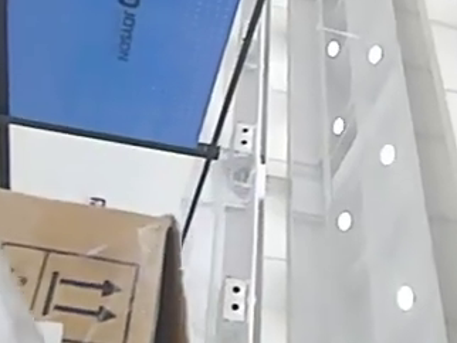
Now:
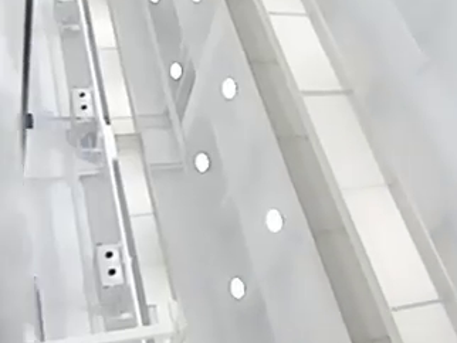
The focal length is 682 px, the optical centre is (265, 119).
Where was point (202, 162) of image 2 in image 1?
[344, 220]
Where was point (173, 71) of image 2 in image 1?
[336, 126]
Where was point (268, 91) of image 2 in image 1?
[429, 166]
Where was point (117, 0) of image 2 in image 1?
[297, 47]
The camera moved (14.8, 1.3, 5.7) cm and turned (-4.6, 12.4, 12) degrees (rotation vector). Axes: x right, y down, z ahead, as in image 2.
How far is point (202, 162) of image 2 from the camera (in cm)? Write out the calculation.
Match in image 1: (344, 220)
Lens distortion: small
With the camera's turn undone = (344, 220) rotated by (4.6, -12.4, -12) degrees = (210, 161)
Parallax in x = 210 - 202 = 8 px, too small to triangulate
Depth by eye: about 973.2 cm
